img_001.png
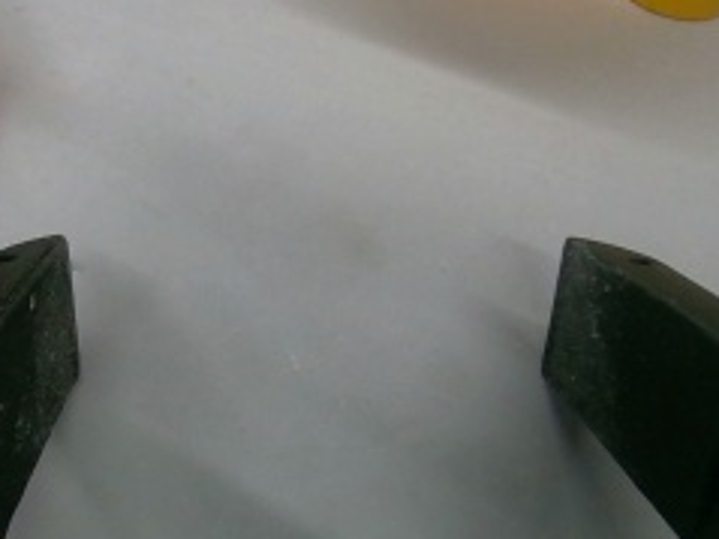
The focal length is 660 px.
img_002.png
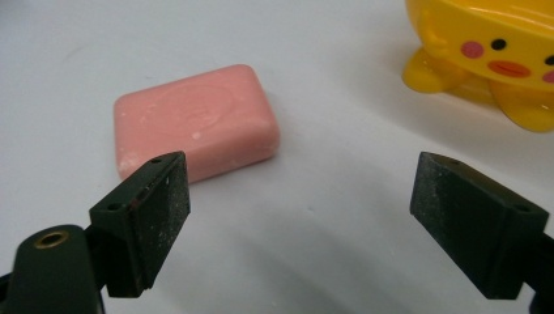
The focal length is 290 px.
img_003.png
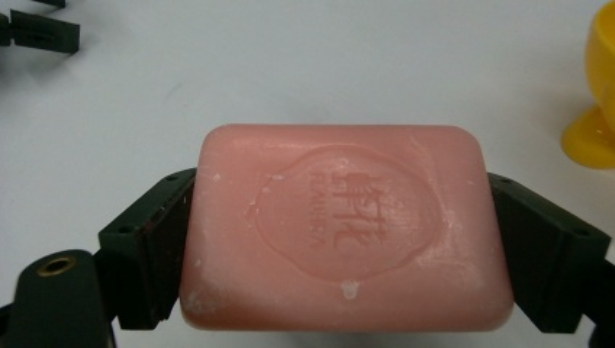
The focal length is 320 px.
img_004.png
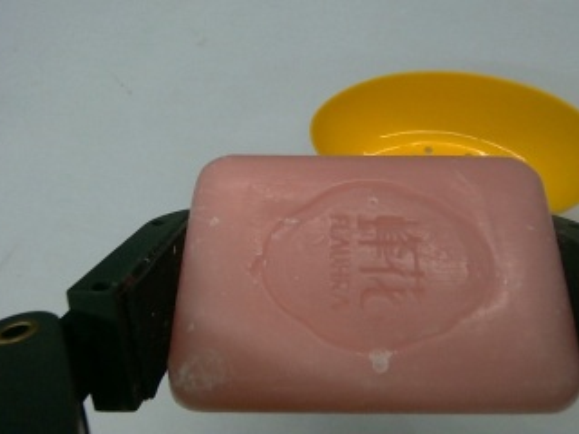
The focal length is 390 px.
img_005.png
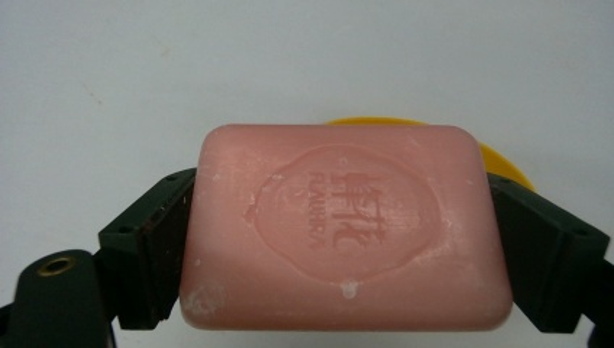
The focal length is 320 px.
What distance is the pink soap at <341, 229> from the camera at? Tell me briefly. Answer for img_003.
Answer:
Approximately 7.3 centimeters.
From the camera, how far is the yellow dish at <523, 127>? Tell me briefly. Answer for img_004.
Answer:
Somewhere near 17.1 centimeters.
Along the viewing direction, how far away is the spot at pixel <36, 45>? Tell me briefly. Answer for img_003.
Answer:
23.7 centimeters.
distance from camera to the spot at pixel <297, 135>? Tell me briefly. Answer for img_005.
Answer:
8.4 centimeters from the camera.
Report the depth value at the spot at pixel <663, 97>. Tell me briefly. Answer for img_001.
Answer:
Close to 13.8 centimeters.
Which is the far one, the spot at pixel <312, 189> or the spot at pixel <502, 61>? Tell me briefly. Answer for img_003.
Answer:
The spot at pixel <502, 61> is the farther one.
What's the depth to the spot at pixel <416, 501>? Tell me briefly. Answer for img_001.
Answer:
Looks like 9.6 centimeters.
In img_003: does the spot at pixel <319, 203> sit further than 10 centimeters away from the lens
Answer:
no
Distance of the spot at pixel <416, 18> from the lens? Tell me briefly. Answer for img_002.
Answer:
The depth is 14.6 centimeters.
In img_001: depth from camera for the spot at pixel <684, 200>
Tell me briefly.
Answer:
It's 12.7 centimeters away.
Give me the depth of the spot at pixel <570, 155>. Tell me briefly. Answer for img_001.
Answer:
12.8 centimeters or so.
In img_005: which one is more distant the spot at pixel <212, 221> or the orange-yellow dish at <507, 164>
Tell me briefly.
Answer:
Probably the orange-yellow dish at <507, 164>.
